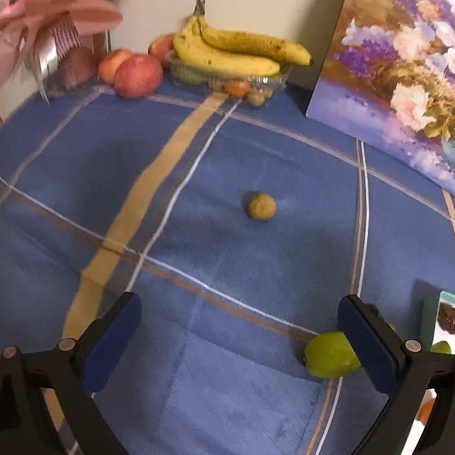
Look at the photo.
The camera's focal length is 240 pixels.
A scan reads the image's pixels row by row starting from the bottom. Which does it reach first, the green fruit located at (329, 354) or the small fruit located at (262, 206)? the green fruit
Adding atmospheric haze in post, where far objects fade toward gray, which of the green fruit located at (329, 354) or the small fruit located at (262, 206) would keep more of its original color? the green fruit
